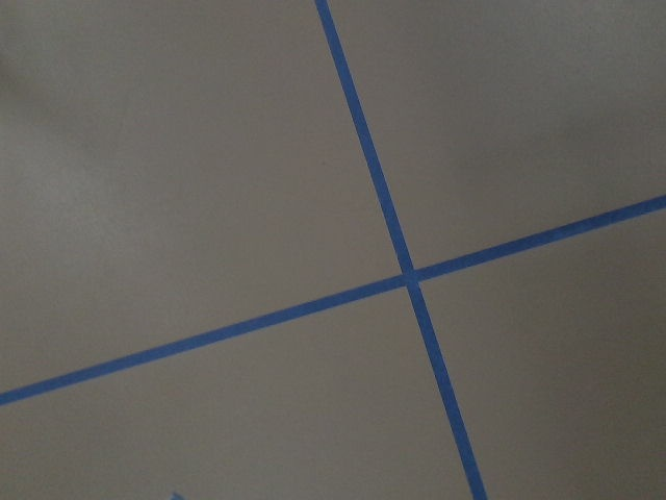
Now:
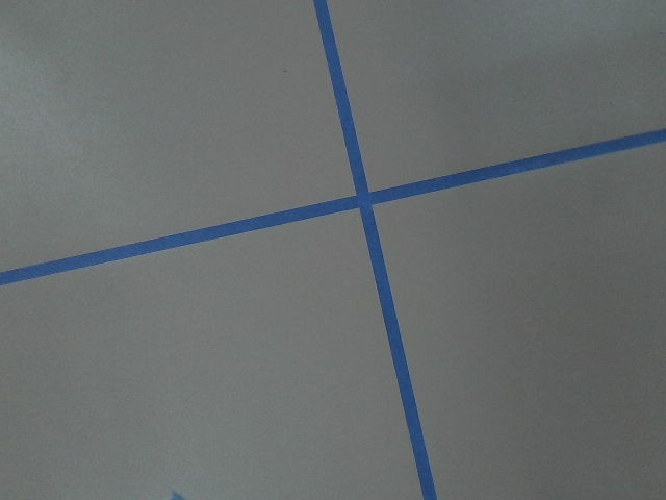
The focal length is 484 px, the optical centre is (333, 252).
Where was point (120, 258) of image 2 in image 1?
[179, 353]
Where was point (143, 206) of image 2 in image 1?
[198, 301]
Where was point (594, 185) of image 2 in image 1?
[642, 244]
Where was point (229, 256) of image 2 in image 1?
[283, 343]
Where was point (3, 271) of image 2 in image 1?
[71, 373]
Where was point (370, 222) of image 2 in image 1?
[418, 299]
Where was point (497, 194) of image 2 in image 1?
[543, 261]
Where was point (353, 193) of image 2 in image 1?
[399, 272]
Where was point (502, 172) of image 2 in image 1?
[545, 239]
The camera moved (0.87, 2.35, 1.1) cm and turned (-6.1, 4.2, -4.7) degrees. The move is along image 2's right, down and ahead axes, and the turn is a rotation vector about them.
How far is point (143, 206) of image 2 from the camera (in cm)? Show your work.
In image 1: (198, 301)
Lens distortion: small
With the camera's turn undone = (198, 301) rotated by (6.1, -4.2, 4.7) degrees = (158, 237)
Parallax in y = 237 - 206 = 31 px
Pixels from centre = 237 - 252 = -15 px
Depth = (focal length × move down - pixels from centre × move ahead) / parallax = (484 × 2.35 - (-15) × 1.1) / 31 = (1137.4 - (-16.5)) / 31 = 1153.9 / 31 = 37.2 cm
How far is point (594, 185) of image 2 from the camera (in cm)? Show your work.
In image 1: (642, 244)
Lens distortion: small
With the camera's turn undone = (642, 244) rotated by (6.1, -4.2, 4.7) degrees = (597, 217)
Parallax in y = 217 - 185 = 32 px
Pixels from centre = 217 - 252 = -35 px
Depth = (focal length × move down - pixels from centre × move ahead) / parallax = (484 × 2.35 - (-35) × 1.1) / 32 = (1137.4 - (-38.5)) / 32 = 1175.9 / 32 = 36.7 cm
